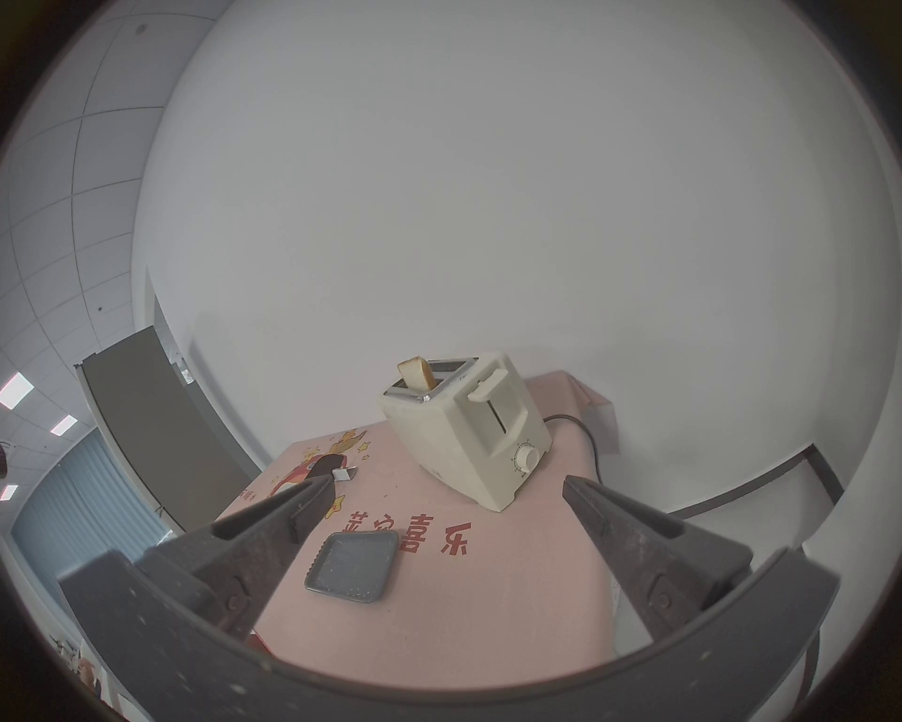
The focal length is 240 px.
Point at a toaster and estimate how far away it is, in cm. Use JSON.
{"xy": [459, 437], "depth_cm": 23.5}
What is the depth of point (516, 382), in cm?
28.5
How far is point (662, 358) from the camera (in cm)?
39.5
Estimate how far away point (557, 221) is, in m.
0.36
